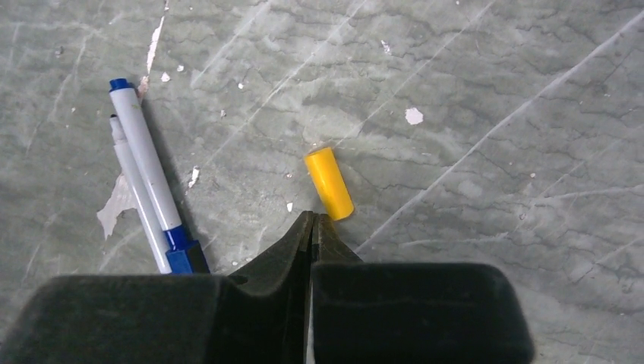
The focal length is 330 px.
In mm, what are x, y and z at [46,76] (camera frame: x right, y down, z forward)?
(-135, -50, 156)

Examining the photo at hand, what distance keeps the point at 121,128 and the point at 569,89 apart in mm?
191

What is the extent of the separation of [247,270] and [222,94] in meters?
0.091

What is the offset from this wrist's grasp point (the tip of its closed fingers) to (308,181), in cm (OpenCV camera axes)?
(-0.3, -1.8, 0.1)

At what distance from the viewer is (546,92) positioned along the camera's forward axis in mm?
129

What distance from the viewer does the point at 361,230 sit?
0.152 metres

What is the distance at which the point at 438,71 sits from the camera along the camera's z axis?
0.435 feet

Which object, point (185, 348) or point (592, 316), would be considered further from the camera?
point (592, 316)

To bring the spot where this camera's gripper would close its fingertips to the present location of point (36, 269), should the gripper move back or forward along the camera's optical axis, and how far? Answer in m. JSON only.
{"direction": "forward", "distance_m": 0.035}

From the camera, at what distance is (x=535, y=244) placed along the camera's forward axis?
0.143 m

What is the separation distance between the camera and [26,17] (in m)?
0.151

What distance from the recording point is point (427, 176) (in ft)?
0.469

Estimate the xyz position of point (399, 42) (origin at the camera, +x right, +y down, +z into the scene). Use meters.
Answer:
(0.029, -0.056, 0.132)

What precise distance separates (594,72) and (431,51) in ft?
0.203

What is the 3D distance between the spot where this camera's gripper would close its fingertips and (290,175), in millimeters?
24

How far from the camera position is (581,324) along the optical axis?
14.9 cm

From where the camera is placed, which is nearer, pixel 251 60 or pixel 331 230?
pixel 331 230

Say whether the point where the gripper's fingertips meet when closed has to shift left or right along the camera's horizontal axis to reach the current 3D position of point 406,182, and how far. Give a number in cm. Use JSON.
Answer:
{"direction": "right", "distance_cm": 4.0}

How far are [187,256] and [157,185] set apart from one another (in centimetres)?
3.6

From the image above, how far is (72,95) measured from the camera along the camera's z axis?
0.157 metres

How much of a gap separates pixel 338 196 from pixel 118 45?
121 millimetres

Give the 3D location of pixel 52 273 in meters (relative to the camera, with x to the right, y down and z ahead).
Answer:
(-0.156, 0.052, 0.184)

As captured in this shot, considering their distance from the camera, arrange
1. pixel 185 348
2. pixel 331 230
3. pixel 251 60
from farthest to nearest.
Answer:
pixel 251 60 → pixel 331 230 → pixel 185 348

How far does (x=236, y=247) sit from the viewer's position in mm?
164

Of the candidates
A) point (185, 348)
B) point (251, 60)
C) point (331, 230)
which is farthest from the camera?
point (251, 60)

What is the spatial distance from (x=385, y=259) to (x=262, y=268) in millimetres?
83

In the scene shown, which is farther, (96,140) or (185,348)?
(96,140)
